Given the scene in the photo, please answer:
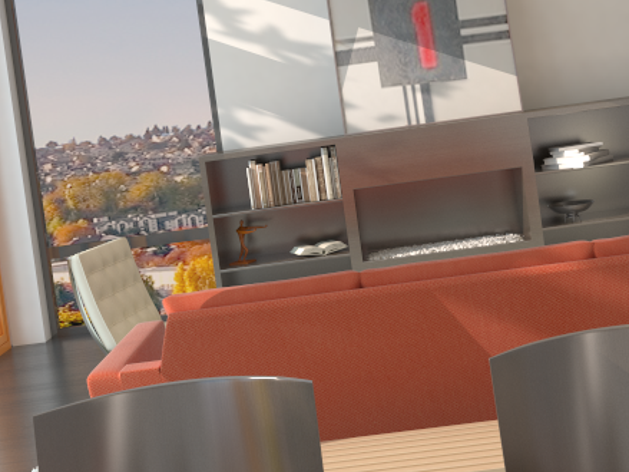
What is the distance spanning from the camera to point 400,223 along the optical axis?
8286mm

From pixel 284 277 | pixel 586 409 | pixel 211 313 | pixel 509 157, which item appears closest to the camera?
pixel 586 409

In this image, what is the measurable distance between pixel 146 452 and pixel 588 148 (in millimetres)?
6474

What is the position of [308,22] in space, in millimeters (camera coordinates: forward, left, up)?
(8819, 40, 1495)

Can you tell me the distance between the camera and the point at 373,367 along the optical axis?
4.18 metres

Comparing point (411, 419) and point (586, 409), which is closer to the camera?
point (586, 409)

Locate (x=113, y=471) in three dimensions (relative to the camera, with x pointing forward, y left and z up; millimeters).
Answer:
(2230, 347, -404)

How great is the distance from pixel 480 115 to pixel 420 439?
481cm

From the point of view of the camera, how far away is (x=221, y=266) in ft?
27.7

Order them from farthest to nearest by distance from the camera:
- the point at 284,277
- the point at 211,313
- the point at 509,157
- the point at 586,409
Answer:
1. the point at 284,277
2. the point at 509,157
3. the point at 211,313
4. the point at 586,409

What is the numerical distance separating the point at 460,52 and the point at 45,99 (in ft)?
9.73

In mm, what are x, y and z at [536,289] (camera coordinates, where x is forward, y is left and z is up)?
(4100, -709, -167)

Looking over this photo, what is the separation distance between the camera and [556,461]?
2187mm

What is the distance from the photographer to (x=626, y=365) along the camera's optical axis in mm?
2224

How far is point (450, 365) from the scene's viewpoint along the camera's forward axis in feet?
13.7

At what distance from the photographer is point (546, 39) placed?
28.8ft

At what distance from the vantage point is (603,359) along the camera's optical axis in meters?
2.23

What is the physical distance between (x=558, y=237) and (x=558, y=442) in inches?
264

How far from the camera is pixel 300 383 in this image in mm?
2152

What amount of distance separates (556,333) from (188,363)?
1195 mm

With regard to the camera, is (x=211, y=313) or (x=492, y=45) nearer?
(x=211, y=313)

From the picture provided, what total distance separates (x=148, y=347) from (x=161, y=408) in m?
2.53
